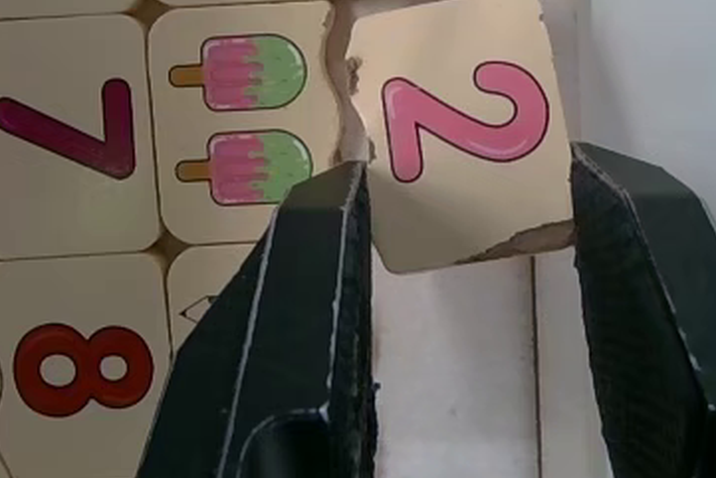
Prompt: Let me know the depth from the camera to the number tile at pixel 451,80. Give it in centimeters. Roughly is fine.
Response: About 10 cm

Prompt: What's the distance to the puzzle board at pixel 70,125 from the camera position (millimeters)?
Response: About 118 mm

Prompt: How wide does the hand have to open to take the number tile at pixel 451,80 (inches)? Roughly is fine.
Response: About 1 in

